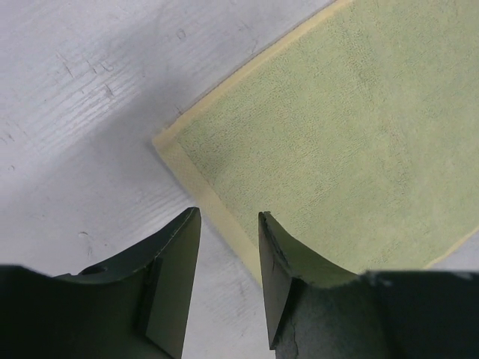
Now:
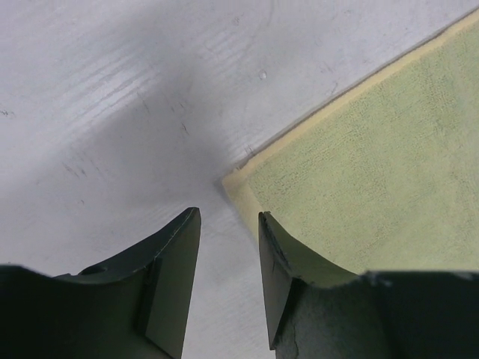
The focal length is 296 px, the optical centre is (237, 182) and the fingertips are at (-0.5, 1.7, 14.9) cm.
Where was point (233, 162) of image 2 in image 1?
[161, 121]
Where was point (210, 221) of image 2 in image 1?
[148, 184]
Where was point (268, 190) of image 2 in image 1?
[199, 148]
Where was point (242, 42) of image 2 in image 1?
[157, 2]
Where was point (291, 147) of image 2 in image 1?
[217, 105]
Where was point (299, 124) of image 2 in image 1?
[222, 82]
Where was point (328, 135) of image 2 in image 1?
[253, 92]
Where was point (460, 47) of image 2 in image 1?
[371, 2]
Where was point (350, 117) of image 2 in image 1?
[273, 74]
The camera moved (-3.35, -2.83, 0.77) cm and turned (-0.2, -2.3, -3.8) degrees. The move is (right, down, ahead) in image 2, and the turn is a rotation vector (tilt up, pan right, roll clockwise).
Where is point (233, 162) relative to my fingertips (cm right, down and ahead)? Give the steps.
Same point in image 1: (161, 121)
Lens distortion: small
With the camera's turn undone = (161, 121) rotated by (0.2, 2.3, 3.8) degrees = (178, 116)
Disparity in x = 178 - 233 = -55 px
Pixels from centre = 178 - 237 = -59 px
Depth = (focal length * move right - pixels from centre * move ahead) / disparity = (296 * (-3.35) - (-59) * 0.77) / (-55) = (-991.6 - (-45.43)) / (-55) = -946.17 / (-55) = 17.2 cm
Right of the camera = (x - centre x) * depth / focal length = (233 - 237) * 17.2 / 296 = -0.2 cm
Down from the camera = (y - centre y) * depth / focal length = (162 - 182) * 17.2 / 296 = -1.2 cm
Offset = (right, down, depth) - fingertips = (-0.2, -1.2, 17.2) - (-0.5, 1.7, 14.9) = (0.3, -2.9, 2.3) cm
Is that point where the fingertips would close? no
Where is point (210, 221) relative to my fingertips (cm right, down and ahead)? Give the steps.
Same point in image 1: (148, 184)
Lens distortion: small
With the camera's turn undone = (148, 184) rotated by (0.2, 2.3, 3.8) degrees = (161, 178)
Disparity in x = 161 - 210 = -49 px
Pixels from centre = 161 - 237 = -76 px
Depth = (focal length * move right - pixels from centre * move ahead) / disparity = (296 * (-3.35) - (-76) * 0.77) / (-49) = (-991.6 - (-58.52)) / (-49) = -933.08 / (-49) = 19.0 cm
Right of the camera = (x - centre x) * depth / focal length = (210 - 237) * 19.0 / 296 = -1.7 cm
Down from the camera = (y - centre y) * depth / focal length = (221 - 182) * 19.0 / 296 = 2.5 cm
Offset = (right, down, depth) - fingertips = (-1.7, 2.5, 19.0) - (-0.5, 1.7, 14.9) = (-1.2, 0.8, 4.1) cm
Is that point where the fingertips would close? no
